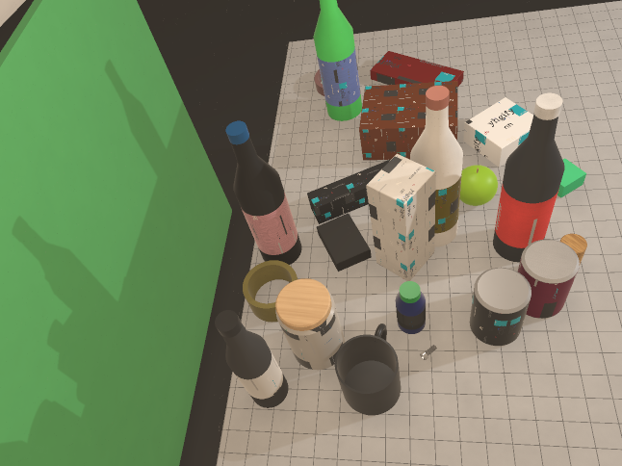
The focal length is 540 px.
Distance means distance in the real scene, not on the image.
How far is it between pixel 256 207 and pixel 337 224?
193 mm

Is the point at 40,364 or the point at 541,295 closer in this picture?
the point at 541,295

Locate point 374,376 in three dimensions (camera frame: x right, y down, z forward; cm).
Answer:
(9.6, 21.9, 82.3)

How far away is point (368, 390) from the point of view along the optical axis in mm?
812

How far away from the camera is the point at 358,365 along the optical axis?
0.838 metres

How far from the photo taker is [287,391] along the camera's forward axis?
0.832 meters

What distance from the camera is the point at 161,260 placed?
1.407 metres

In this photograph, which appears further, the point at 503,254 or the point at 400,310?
the point at 503,254

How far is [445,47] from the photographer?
1267 mm

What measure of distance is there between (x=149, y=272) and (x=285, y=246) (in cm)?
54.6

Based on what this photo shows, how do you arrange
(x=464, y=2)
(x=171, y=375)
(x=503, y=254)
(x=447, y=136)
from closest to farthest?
(x=447, y=136) → (x=503, y=254) → (x=171, y=375) → (x=464, y=2)

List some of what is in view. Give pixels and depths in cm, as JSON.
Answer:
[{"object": "can", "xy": [499, 305], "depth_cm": 74.4}, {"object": "jar", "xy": [310, 323], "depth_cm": 73.5}, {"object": "bottle", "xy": [251, 361], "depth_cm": 70.8}, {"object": "box", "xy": [399, 117], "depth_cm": 103.5}]

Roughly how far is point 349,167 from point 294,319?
17.55 inches

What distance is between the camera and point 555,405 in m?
0.760

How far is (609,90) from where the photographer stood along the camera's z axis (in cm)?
109.9

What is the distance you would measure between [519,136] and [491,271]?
342 millimetres

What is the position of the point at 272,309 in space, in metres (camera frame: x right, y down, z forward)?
(-0.062, 0.125, 0.879)

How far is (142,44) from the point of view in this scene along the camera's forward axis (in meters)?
1.358
